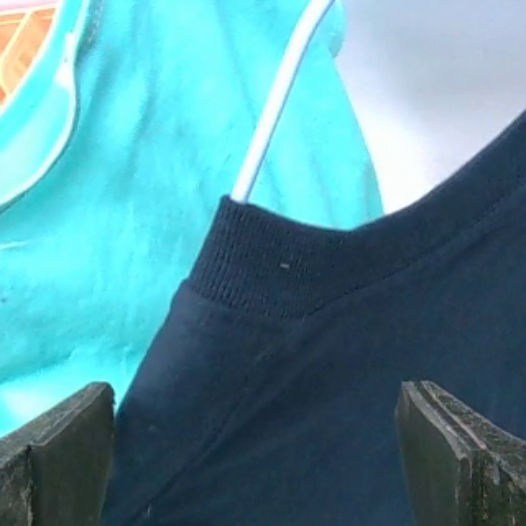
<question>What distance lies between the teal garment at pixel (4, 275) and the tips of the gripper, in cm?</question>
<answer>about 19.5 centimetres</answer>
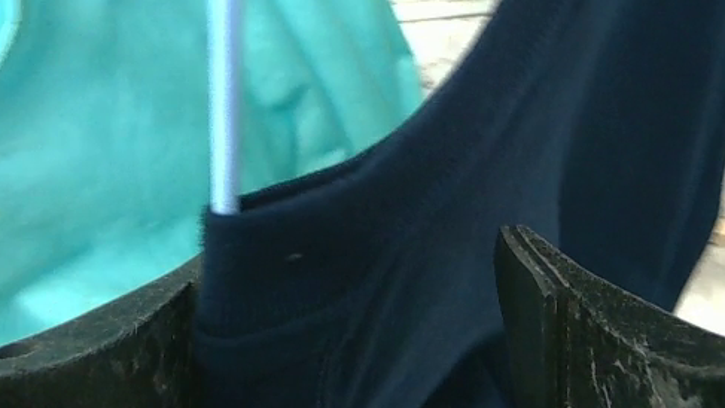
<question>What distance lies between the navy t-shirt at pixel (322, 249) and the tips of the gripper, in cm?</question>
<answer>about 3.3 centimetres</answer>
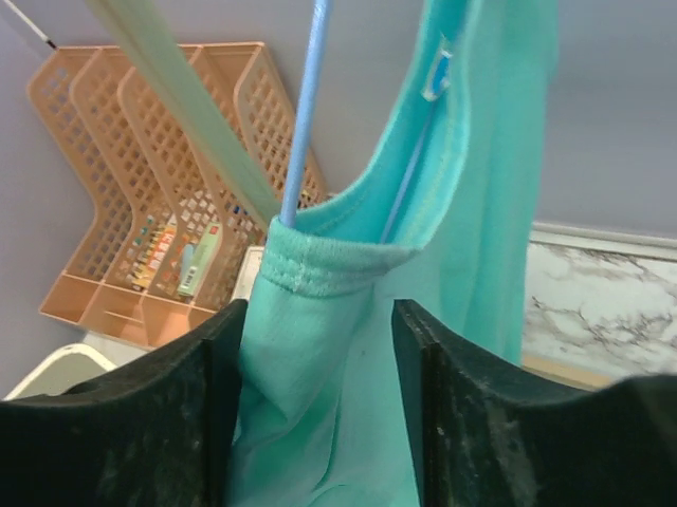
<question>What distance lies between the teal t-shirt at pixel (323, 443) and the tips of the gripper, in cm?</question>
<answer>about 5.1 centimetres</answer>
